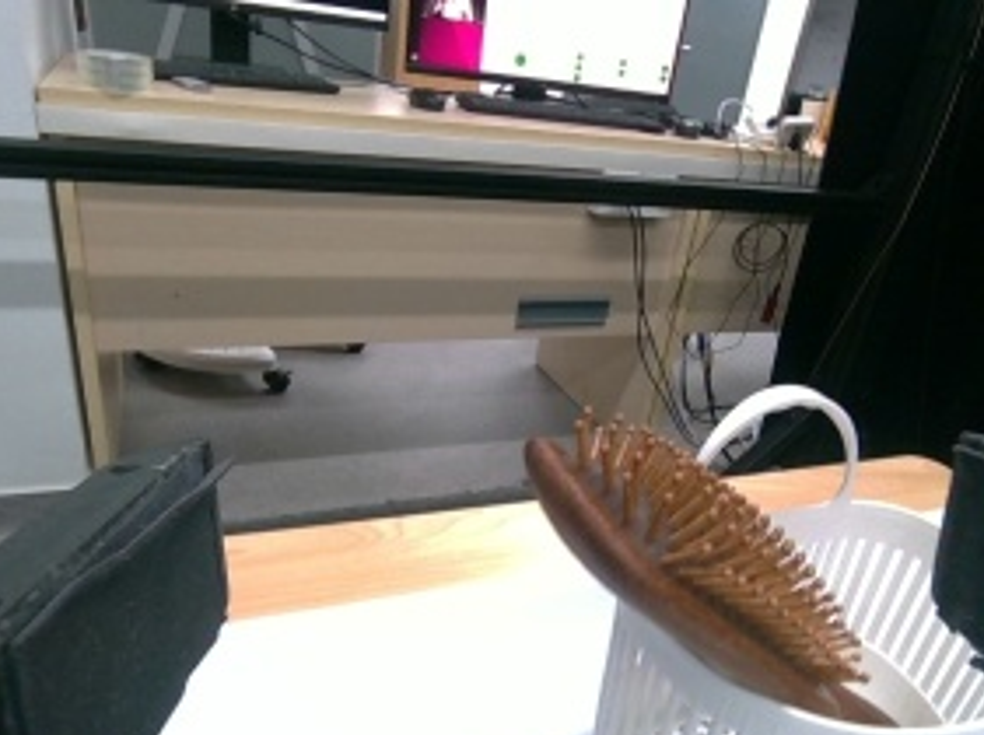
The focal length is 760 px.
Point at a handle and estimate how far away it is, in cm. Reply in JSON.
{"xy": [782, 397], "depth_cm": 29.0}
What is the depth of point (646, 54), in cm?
169.1
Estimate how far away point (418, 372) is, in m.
2.125
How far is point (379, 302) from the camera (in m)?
1.430
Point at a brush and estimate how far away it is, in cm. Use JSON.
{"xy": [691, 554], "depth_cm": 19.9}
